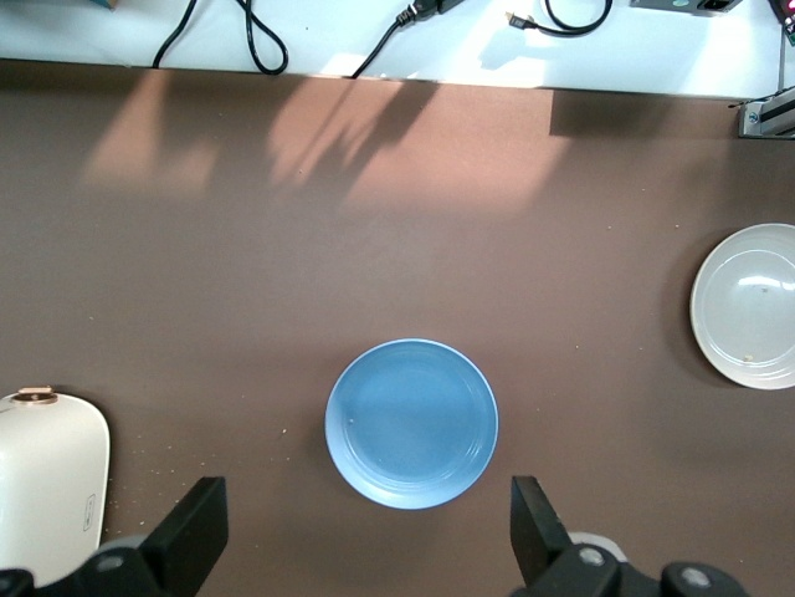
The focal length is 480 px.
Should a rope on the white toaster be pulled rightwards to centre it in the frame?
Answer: Yes
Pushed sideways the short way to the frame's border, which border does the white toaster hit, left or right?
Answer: Left
